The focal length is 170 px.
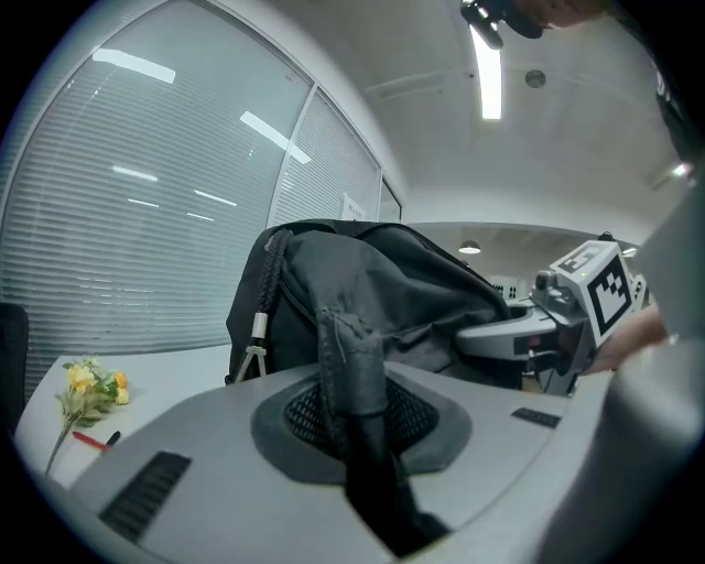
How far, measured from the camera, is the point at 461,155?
80.49 inches

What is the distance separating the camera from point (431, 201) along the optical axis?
91.66 inches

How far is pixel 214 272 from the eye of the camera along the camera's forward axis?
1.730 ft

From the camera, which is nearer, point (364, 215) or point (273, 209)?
point (273, 209)

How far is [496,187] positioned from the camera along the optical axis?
1.819 meters

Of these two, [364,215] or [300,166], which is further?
[364,215]

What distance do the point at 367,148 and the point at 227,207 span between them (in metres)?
1.427

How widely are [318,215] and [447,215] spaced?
6.883 feet

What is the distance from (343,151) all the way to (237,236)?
1.041m

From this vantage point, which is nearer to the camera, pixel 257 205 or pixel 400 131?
pixel 257 205

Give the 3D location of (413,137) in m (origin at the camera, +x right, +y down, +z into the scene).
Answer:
(0.975, -2.354, 2.129)

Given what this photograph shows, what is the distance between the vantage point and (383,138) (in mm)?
1648

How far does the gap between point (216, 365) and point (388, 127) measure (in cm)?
285.5

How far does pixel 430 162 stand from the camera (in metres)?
2.327

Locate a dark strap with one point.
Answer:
[354, 375]

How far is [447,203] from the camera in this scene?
2197mm

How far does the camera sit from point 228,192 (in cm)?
51.9

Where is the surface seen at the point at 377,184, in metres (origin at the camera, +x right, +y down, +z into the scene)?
(0.250, -1.034, 1.628)
